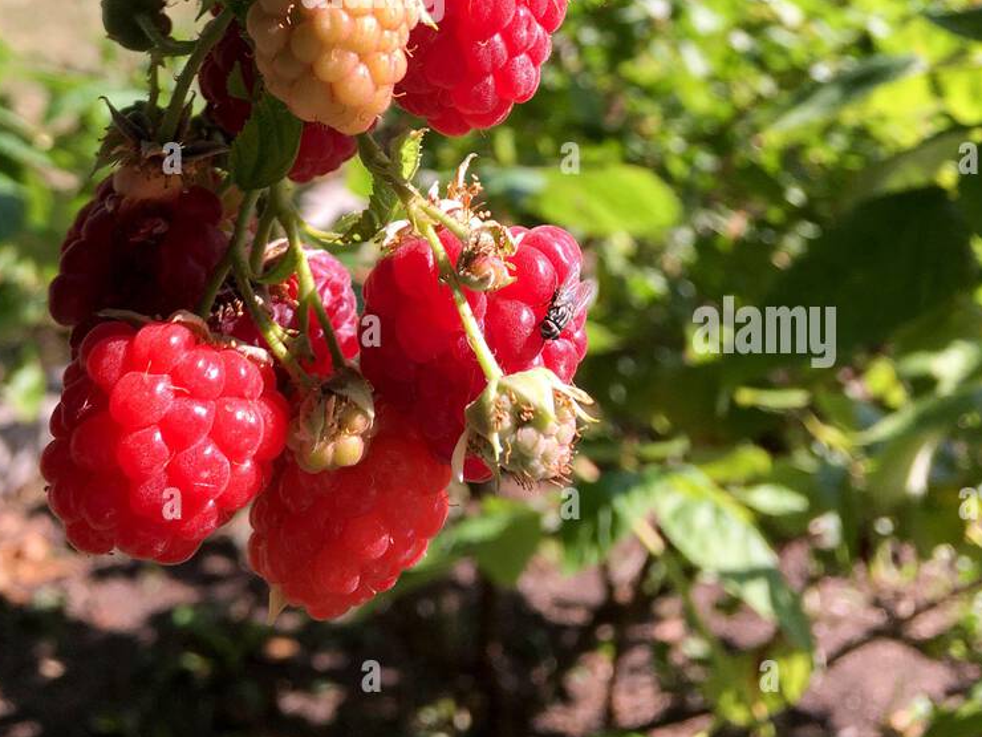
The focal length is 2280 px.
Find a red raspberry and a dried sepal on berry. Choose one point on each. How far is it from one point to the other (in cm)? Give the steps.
Red raspberry: pixel (441, 345), depth: about 20.1 cm
Dried sepal on berry: pixel (528, 426), depth: about 19.2 cm
Offset across the image: about 0.9 cm
Depth offset = 20.1 - 19.2 = 0.9 cm
Total distance = sqrt(offset across the image^2 + depth offset^2) = sqrt(0.9^2 + 0.9^2) = 1.3 cm
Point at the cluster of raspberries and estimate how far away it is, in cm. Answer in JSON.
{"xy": [341, 369], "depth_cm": 19.8}
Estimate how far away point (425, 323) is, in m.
0.20
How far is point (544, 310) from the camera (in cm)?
20.8
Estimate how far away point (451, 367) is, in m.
0.20
